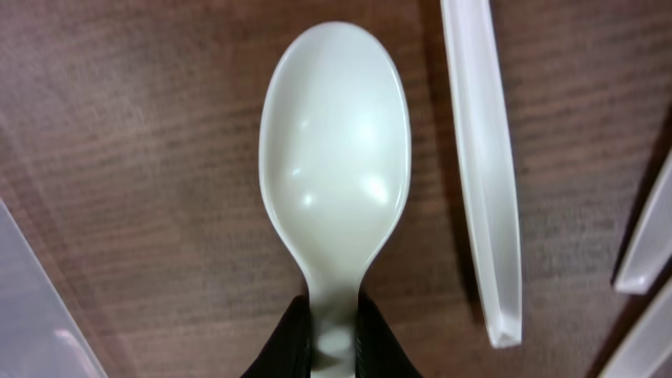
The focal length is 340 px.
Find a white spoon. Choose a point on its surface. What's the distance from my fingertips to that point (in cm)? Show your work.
Where the fingertips would meet: at (332, 312), depth ≈ 9.5 cm
White spoon: at (334, 138), depth ≈ 7.5 cm
Forward = object depth - fingertip depth = 7.5 - 9.5 = -2.0 cm
Right of the fingertips ≈ 0.1 cm
Down from the fingertips ≈ -4.6 cm
Straight-line distance = sqrt(forward^2 + right^2 + down^2) = sqrt((-2.0)^2 + 0.1^2 + (-4.6)^2) = 5.0 cm
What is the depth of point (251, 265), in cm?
9.4
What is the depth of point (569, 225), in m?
0.083
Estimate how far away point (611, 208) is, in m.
0.081
